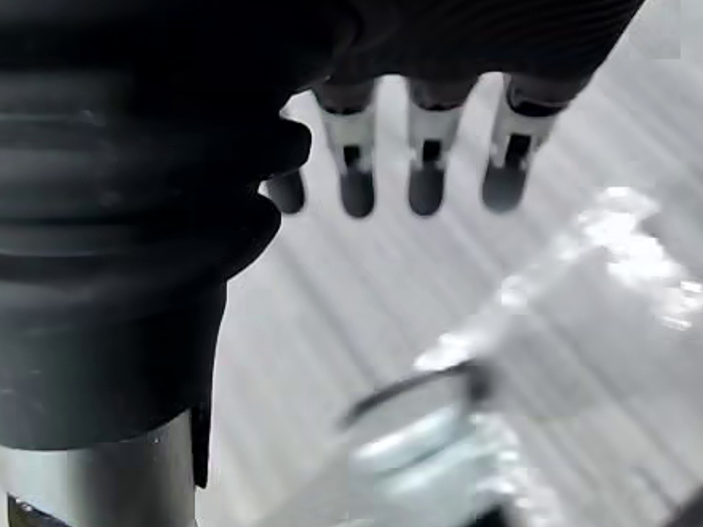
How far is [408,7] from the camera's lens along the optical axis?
7.4 cm

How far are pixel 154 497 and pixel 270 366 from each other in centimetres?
58.6

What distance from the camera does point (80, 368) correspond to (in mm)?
64

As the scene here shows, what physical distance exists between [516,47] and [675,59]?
598 mm

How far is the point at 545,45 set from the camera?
3.65 inches

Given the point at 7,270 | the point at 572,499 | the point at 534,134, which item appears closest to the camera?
the point at 7,270

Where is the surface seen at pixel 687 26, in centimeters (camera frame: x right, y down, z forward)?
(38.9, -27.4, 54.3)

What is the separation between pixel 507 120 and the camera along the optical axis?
151 mm

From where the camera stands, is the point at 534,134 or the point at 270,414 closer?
the point at 534,134

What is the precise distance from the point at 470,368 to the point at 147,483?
53.3 centimetres

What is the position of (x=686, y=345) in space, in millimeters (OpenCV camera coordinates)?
(360, 88, 512)

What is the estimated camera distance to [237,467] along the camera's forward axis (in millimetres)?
654

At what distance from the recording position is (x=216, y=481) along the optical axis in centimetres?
66.1

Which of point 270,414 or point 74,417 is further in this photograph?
point 270,414

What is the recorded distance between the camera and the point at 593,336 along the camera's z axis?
54.0 cm

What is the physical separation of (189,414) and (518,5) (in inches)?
3.44

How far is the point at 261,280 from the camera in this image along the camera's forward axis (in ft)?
2.217

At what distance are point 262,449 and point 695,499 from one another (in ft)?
1.627

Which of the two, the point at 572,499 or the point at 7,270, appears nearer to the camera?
the point at 7,270

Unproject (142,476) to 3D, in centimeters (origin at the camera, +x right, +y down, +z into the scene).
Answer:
(-3.3, 3.4, 7.9)

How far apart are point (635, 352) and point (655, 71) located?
1.064 ft

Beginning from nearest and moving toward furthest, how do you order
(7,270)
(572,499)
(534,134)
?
1. (7,270)
2. (534,134)
3. (572,499)

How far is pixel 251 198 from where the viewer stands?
0.072m
